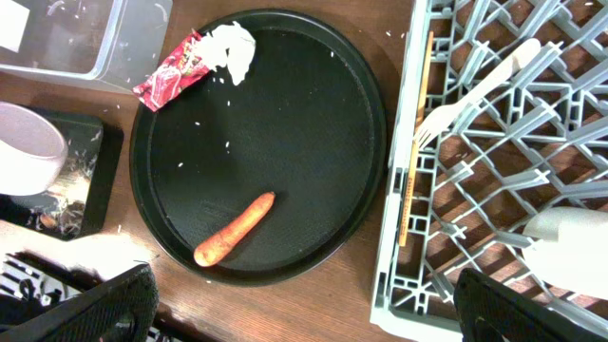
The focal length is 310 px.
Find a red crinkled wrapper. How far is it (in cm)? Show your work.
Location: (182, 69)
Opposite edges: (163, 60), (188, 86)
Apparent span = √((188 - 163)² + (86 - 60)²) = 36 px
Physical span ≈ 5.1 cm
Depth = focal length · physical span / apparent span = 310 · 5.1 / 36 = 43.9 cm
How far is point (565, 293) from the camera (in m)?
0.290
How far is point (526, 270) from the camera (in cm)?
29.0
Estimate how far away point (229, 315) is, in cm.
39.6
